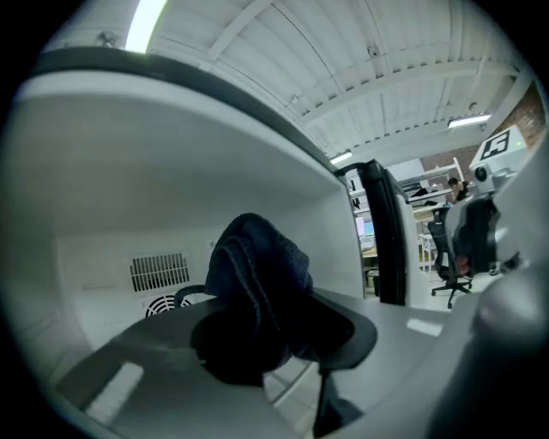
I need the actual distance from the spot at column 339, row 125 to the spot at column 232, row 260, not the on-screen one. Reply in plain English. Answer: Somewhere around 272.9cm.
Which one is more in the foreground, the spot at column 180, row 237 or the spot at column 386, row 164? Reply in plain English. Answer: That's the spot at column 180, row 237.
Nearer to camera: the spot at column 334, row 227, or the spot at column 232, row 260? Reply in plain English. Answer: The spot at column 232, row 260, it seems.
